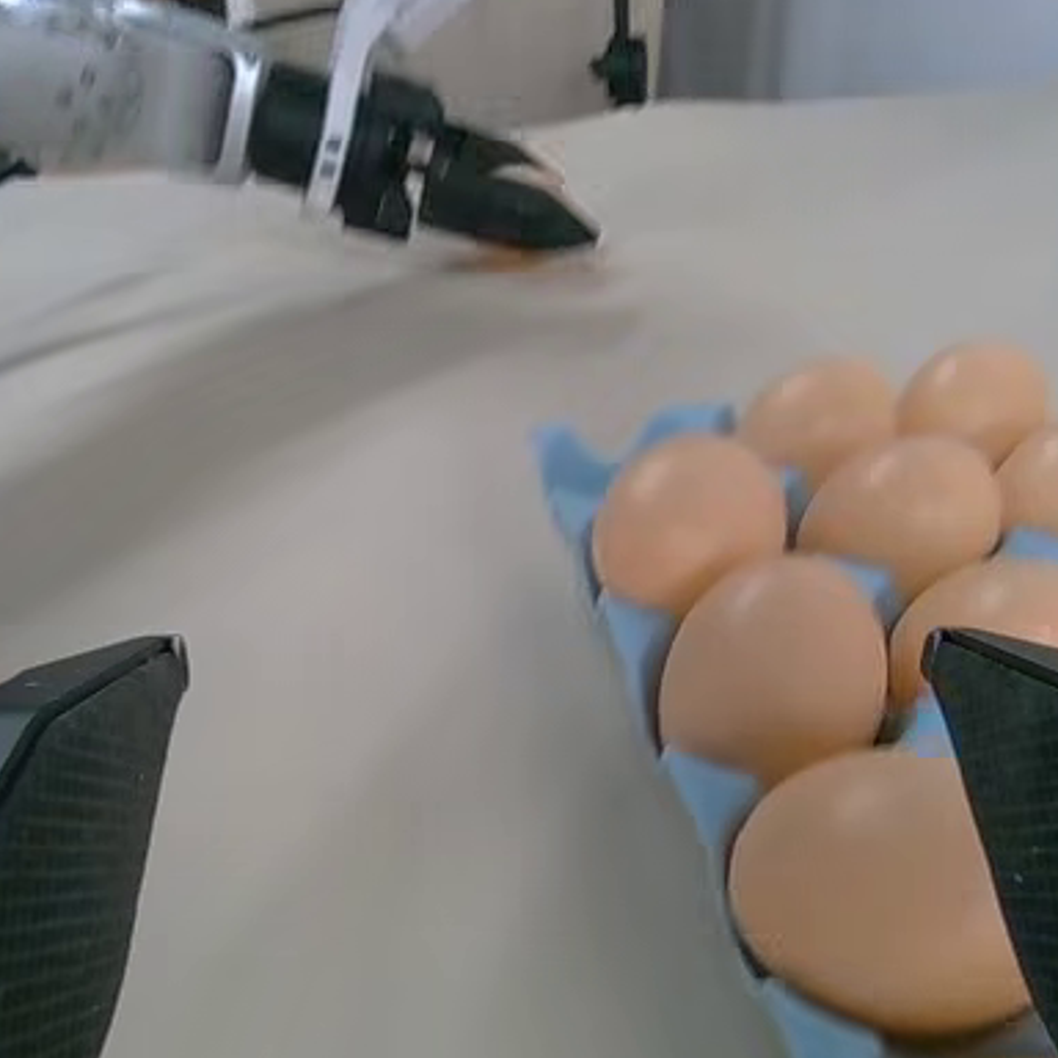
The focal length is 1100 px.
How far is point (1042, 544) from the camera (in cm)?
23.7
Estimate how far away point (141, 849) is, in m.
0.091
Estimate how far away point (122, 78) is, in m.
0.393
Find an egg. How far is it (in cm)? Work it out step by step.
Pixel: (775, 676)
Endpoints: (665, 670), (885, 670)
Apparent size = 885 - 665 = 220 px
True size ≈ 4.0 cm
Depth = focal length * true size / apparent size = 1100 * 4.0 / 220 = 20.0 cm
